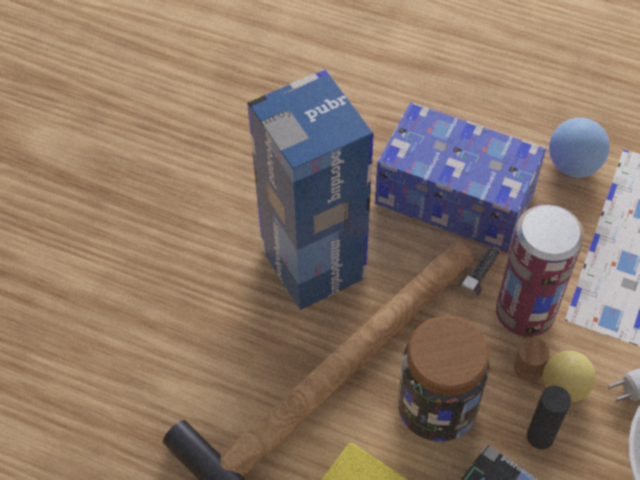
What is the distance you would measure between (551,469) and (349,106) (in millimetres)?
339

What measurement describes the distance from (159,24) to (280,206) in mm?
388

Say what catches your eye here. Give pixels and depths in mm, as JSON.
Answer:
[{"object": "box", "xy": [312, 186], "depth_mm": 795}, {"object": "jar", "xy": [443, 378], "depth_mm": 788}]

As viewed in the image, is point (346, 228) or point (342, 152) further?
point (346, 228)

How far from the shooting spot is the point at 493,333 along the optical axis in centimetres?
92.5

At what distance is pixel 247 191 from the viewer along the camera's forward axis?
3.323 feet

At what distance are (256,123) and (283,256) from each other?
149 mm

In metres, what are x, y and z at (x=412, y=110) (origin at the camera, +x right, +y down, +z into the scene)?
(0.087, -0.122, 0.981)

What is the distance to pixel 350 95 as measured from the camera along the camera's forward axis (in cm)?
107.9

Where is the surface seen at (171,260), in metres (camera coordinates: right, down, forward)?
(-0.138, 0.019, 0.970)

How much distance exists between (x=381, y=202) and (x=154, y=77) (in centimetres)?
28.6

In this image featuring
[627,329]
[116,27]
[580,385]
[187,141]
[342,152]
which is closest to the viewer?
[342,152]

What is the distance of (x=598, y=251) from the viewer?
97.1cm

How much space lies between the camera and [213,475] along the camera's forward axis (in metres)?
0.83

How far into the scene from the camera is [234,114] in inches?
41.99

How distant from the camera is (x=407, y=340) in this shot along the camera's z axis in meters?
0.92

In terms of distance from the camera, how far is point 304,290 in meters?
0.91
